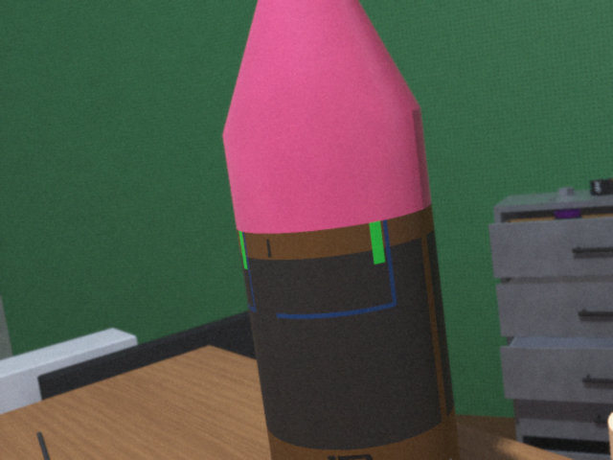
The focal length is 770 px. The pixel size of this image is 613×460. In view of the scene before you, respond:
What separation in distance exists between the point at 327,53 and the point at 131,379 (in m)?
0.425

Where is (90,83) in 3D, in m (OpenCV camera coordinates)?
(-0.893, -0.604, 3.176)

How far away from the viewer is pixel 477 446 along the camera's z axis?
418mm

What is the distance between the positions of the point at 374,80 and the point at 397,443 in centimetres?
12.9

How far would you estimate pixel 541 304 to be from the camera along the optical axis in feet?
6.236

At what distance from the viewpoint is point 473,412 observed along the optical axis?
2.693 m

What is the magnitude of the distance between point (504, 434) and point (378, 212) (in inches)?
95.53

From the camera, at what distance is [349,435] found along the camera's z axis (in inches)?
10.77

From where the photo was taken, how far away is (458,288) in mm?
2630

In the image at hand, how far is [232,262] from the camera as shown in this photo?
119.26 inches

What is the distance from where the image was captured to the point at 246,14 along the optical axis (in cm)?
279.1

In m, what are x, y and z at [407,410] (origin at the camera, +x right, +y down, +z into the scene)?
(0.036, 0.065, 0.276)

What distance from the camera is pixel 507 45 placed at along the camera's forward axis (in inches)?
94.62

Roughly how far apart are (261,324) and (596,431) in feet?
6.381

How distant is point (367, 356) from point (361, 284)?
0.086 feet

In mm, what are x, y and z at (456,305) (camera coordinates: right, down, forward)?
(516, 259, 2644)

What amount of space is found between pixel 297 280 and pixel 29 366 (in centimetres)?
140.2

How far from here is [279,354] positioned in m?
0.280
